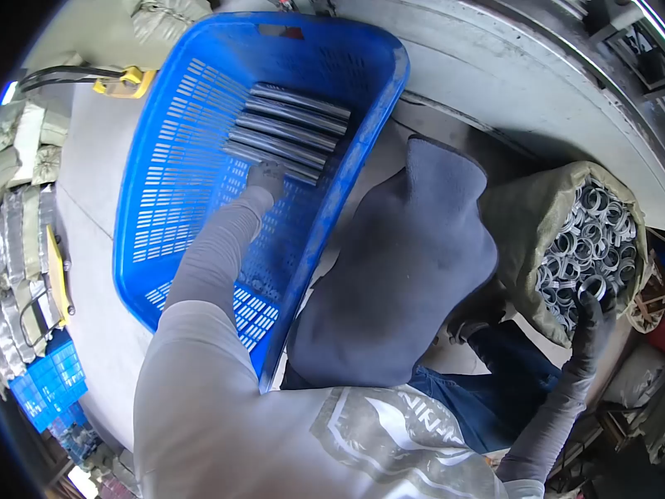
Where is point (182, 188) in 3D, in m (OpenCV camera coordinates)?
(-0.487, -0.196, 0.708)

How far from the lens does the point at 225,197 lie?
2.863ft

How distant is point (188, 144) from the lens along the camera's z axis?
0.632 m

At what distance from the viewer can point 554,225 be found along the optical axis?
0.338 metres

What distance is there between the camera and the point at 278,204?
2.680 ft

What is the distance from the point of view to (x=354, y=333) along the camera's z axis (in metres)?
0.292

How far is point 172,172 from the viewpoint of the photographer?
632 millimetres

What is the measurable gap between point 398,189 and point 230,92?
71.4cm

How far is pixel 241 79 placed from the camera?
0.640m

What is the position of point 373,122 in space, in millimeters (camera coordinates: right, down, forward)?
(56, -187, 341)

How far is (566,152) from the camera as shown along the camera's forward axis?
345 millimetres

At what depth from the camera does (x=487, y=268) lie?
0.248 meters

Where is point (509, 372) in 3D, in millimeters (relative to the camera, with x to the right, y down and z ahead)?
(400, 284, 434)
